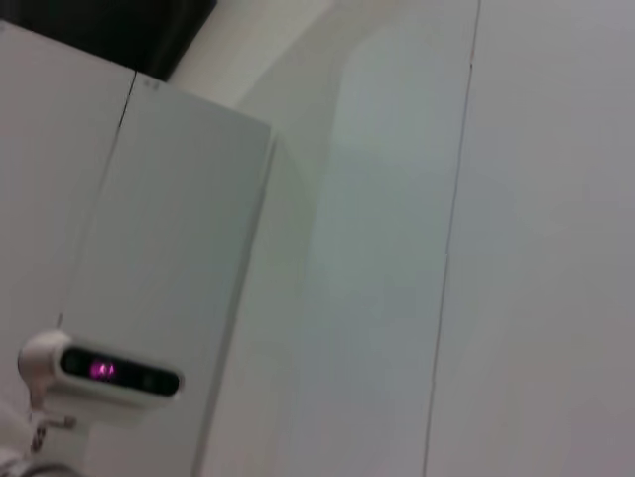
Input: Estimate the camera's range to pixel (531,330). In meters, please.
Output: It's 0.508 meters away.
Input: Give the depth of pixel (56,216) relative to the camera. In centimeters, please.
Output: Its depth is about 105.8 centimeters.
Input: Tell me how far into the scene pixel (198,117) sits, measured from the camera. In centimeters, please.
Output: Estimated at 119.3 centimeters.
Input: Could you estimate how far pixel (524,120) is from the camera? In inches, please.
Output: I'd say 22.6 inches.
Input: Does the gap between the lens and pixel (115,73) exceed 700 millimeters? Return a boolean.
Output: True
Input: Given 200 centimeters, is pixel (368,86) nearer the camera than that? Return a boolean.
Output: True
